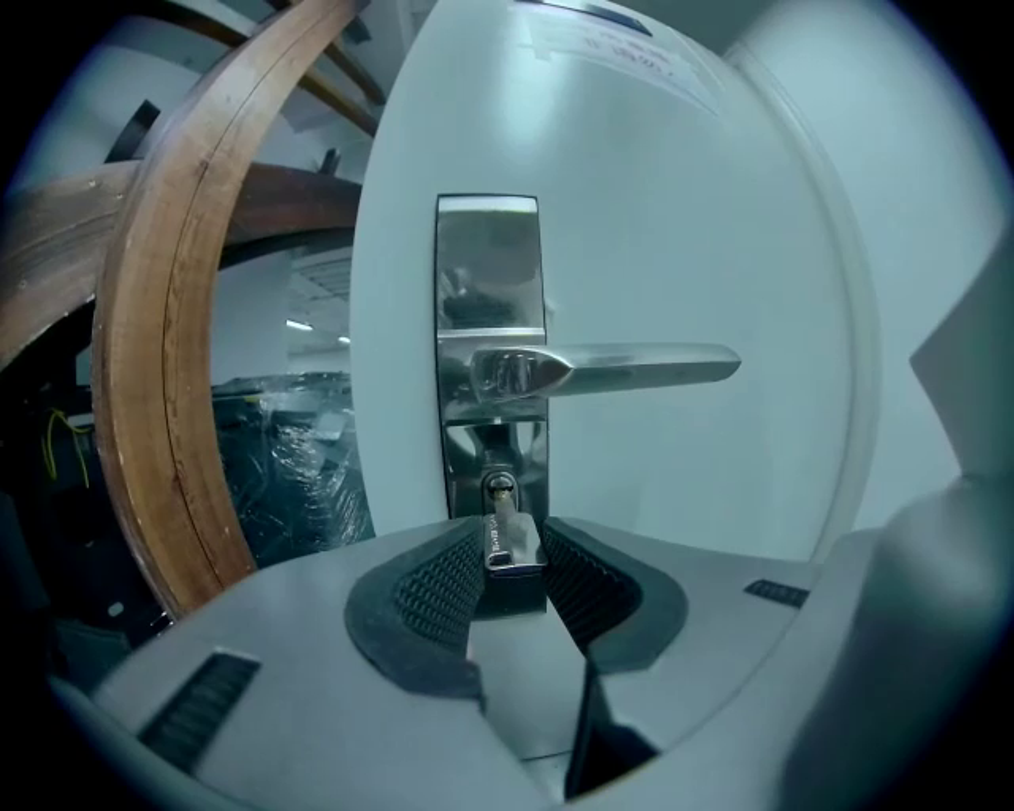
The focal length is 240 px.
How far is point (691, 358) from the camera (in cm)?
8.8
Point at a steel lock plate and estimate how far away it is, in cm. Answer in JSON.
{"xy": [490, 252], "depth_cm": 13.0}
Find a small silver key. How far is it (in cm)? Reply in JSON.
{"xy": [507, 533], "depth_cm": 9.9}
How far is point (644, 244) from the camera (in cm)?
14.7
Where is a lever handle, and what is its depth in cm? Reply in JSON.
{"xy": [634, 369], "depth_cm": 8.4}
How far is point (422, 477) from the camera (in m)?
0.140
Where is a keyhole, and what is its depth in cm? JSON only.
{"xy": [496, 485], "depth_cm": 14.1}
